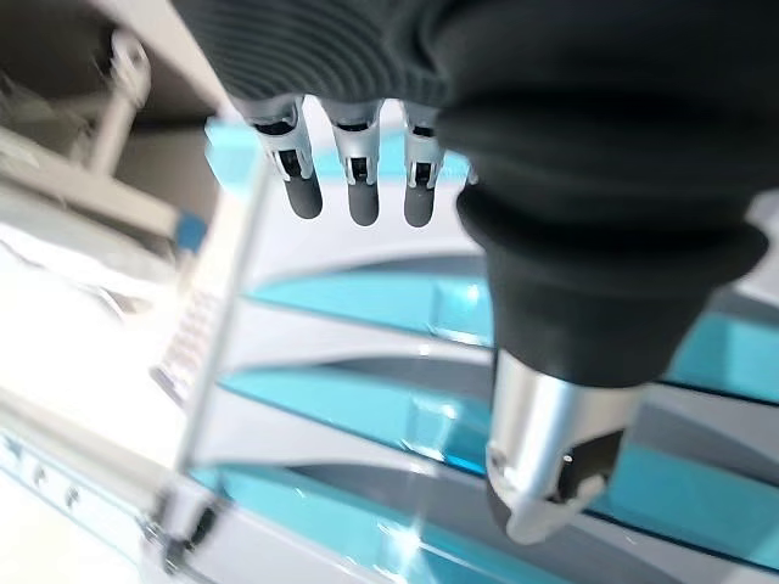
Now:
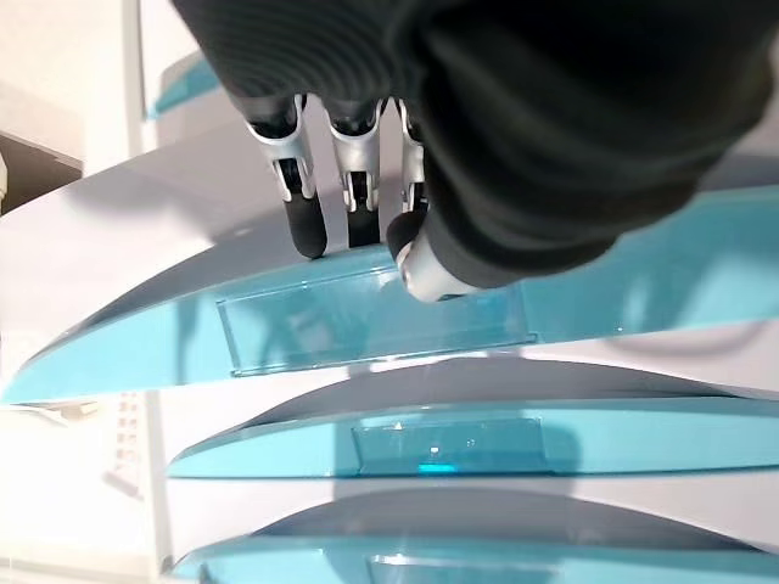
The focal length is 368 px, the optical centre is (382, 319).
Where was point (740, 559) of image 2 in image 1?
out of view
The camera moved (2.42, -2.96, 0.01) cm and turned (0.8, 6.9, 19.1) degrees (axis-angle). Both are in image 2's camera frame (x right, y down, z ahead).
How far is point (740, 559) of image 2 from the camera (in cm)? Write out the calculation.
Same point in image 1: out of view, so can't triangulate
Depth by eye ≈ 14.6 cm
